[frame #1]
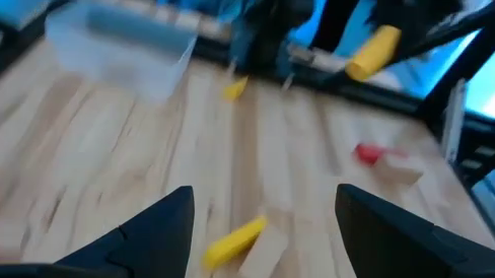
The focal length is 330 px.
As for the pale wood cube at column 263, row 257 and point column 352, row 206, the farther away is the pale wood cube at column 263, row 257.
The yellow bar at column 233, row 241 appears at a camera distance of 0.32 meters.
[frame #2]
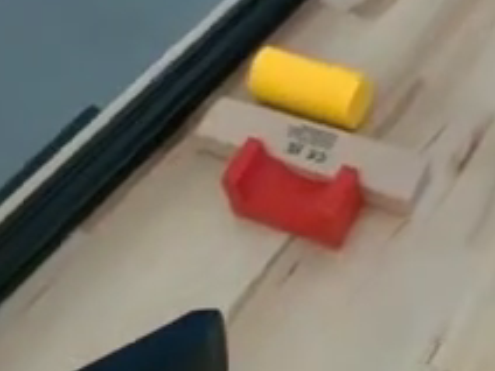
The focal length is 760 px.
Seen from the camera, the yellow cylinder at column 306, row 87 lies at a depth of 0.41 meters.
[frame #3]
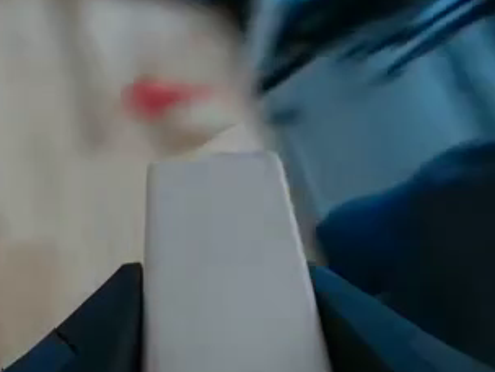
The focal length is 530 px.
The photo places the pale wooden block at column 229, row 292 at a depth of 0.09 meters.
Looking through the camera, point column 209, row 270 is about 0.09 meters away.
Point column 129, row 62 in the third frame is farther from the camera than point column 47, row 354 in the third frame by 0.47 meters.
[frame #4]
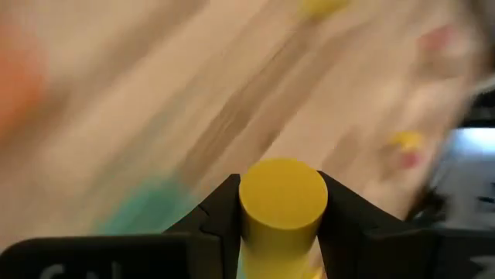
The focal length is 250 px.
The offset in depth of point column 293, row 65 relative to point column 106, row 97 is 0.09 meters.
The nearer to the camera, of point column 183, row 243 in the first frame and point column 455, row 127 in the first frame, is point column 183, row 243 in the first frame.
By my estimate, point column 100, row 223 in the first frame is 0.32 meters from the camera.
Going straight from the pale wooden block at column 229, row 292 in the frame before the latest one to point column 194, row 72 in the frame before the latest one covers 0.54 meters.
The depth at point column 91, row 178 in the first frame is 0.35 meters.
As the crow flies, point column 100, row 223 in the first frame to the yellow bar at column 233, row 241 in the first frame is 0.13 meters.
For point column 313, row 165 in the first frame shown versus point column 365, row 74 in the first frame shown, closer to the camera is point column 365, row 74 in the first frame shown.
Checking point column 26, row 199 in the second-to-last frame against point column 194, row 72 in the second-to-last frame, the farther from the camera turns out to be point column 194, row 72 in the second-to-last frame.
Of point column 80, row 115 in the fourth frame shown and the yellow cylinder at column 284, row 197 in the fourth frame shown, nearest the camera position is the yellow cylinder at column 284, row 197 in the fourth frame shown.
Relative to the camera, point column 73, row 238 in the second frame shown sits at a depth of 0.40 meters.
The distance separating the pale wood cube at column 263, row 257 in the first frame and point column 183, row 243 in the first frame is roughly 0.26 meters.
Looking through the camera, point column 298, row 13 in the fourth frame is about 0.33 meters away.
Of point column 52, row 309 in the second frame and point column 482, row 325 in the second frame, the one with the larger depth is point column 52, row 309 in the second frame.
